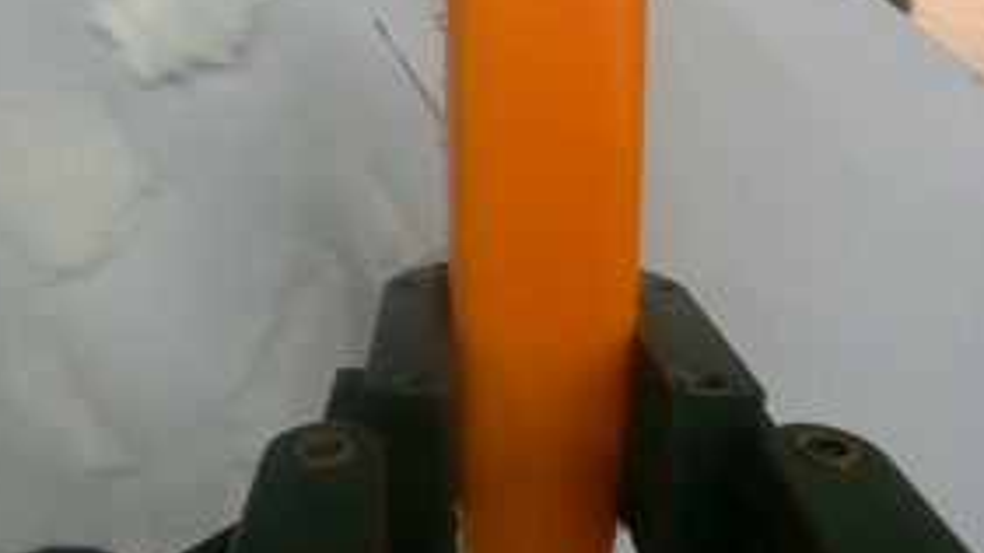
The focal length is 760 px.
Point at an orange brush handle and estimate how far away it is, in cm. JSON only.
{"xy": [544, 183], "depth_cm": 8.3}
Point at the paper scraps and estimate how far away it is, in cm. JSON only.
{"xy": [54, 183], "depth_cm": 20.2}
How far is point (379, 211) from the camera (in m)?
0.210
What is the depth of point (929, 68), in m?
0.244
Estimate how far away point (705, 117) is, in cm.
23.0
